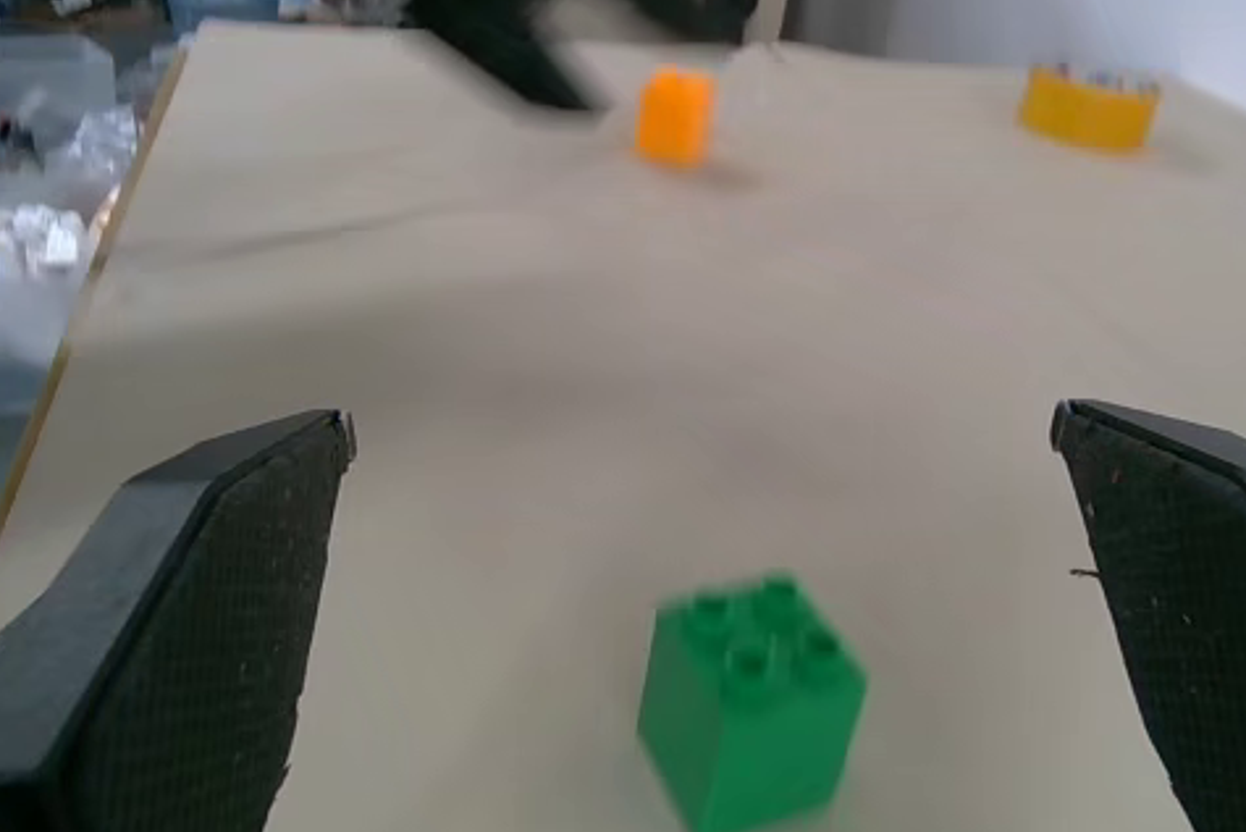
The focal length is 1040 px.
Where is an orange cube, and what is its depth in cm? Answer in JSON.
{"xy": [672, 114], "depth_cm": 53.4}
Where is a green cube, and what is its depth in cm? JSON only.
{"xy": [754, 704], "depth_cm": 19.1}
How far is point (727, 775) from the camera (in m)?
0.194
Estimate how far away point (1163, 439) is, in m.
0.086
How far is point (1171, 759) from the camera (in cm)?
8.3
